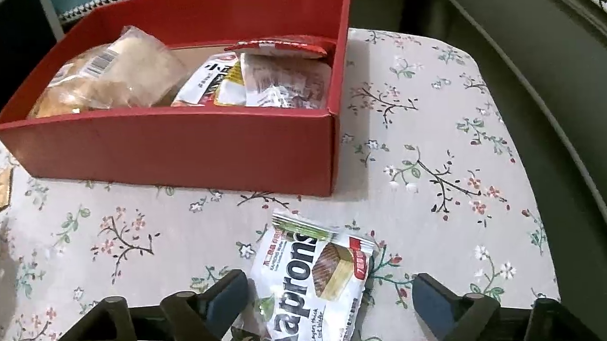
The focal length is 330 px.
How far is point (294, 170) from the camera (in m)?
0.177
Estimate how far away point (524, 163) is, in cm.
33.2
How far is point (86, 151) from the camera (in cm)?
17.3
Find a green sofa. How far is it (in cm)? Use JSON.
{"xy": [531, 82], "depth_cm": 28.8}
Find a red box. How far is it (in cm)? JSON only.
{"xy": [178, 152], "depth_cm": 17.0}
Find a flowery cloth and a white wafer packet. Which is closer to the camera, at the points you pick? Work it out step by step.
Flowery cloth: pixel (443, 116), depth ≈ 24.0 cm
White wafer packet: pixel (311, 293), depth ≈ 15.3 cm
Comparison: 15.3 < 24.0
Closer to the camera: white wafer packet
